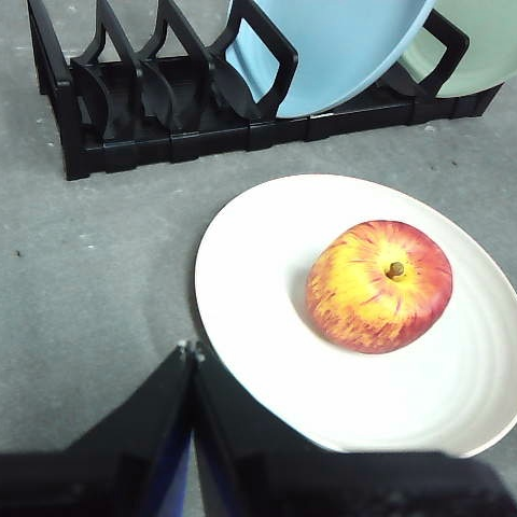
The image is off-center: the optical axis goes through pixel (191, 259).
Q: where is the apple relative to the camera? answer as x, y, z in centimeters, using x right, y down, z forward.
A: (9.6, 1.3, 24.9)
